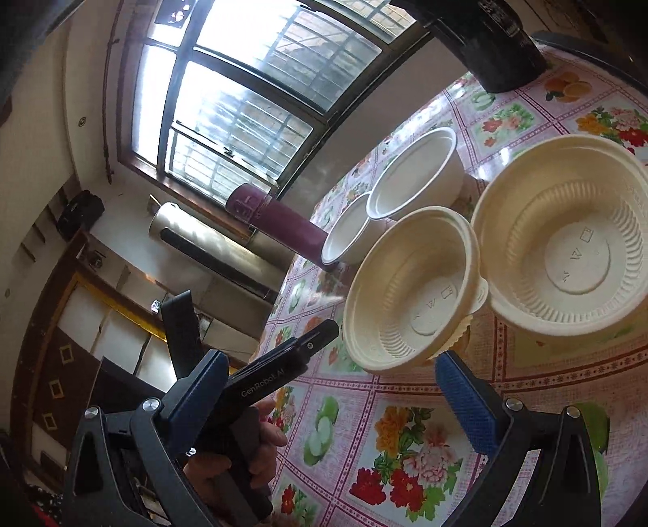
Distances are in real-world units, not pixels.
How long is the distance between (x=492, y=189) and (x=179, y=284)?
94.86 inches

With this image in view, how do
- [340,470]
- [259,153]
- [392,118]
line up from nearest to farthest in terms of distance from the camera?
1. [340,470]
2. [392,118]
3. [259,153]

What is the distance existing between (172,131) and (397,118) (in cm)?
174.3

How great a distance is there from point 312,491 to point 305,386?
158 millimetres

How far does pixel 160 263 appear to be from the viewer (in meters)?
1.94

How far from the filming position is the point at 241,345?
2.17m

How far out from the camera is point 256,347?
7.323 ft

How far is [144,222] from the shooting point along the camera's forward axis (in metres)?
1.90

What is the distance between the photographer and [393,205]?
32.4cm

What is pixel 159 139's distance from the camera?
4.996ft

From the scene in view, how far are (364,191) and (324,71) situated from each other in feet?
3.80

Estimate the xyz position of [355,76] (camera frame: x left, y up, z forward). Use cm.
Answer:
(-14.5, 116.8, 108.2)

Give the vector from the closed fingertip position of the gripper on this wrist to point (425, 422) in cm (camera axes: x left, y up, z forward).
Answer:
(-7.2, -7.3, 2.9)

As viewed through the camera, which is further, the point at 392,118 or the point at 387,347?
the point at 392,118

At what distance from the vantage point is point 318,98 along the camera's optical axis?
123.1cm

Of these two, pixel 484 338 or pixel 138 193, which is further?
pixel 138 193

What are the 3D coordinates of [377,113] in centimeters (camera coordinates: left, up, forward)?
(-23.5, 83.6, 104.3)

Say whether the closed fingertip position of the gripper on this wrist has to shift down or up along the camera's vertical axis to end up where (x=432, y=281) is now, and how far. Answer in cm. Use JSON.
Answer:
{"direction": "up", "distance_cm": 3.4}

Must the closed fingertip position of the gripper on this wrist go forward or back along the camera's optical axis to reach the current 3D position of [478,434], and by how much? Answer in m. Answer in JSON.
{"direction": "back", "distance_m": 0.067}

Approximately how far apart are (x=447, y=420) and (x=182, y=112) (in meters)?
2.21

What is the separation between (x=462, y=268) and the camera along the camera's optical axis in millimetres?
201

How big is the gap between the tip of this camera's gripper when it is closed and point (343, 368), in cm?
17.3

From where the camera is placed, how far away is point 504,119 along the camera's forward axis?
0.23 m

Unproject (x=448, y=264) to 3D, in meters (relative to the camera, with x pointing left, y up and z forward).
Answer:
(-0.110, 0.014, 0.216)

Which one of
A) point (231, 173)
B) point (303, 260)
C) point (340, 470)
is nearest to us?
point (340, 470)

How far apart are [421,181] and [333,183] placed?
4.224ft

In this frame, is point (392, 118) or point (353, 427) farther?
point (392, 118)
